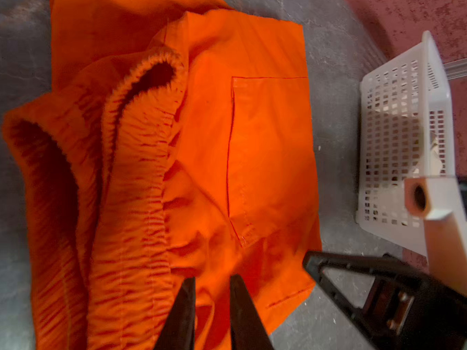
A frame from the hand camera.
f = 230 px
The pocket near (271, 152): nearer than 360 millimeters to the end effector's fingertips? Yes.
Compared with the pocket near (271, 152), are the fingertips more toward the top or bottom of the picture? Bottom.
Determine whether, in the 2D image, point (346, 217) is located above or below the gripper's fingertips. Above.
